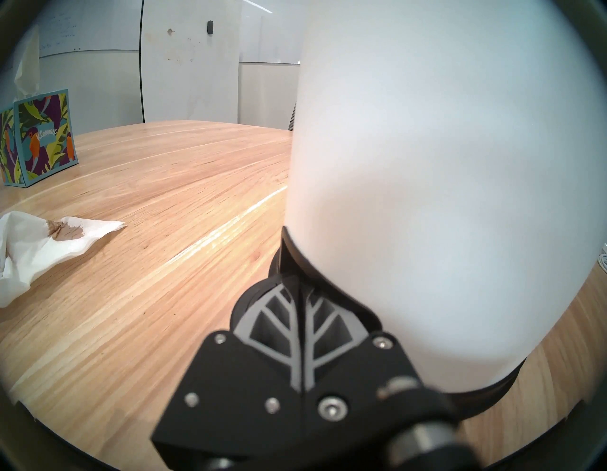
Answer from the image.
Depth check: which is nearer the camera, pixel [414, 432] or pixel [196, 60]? pixel [414, 432]
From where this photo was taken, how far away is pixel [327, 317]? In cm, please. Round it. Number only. 8
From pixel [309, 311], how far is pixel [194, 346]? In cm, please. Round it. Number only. 6
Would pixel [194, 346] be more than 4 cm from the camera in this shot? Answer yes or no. yes
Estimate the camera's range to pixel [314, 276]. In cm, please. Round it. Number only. 10
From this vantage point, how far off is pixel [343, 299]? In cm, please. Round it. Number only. 9
